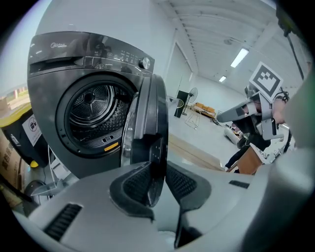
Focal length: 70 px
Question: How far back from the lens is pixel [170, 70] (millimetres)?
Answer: approximately 2016 millimetres

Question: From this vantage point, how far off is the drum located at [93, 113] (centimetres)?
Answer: approximately 61.3 centimetres

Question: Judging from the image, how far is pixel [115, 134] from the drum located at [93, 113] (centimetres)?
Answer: approximately 42.6 centimetres

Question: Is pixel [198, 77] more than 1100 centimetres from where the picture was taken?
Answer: no

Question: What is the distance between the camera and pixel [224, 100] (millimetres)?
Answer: approximately 4041 millimetres

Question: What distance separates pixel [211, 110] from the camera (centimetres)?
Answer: approximately 475.3 centimetres

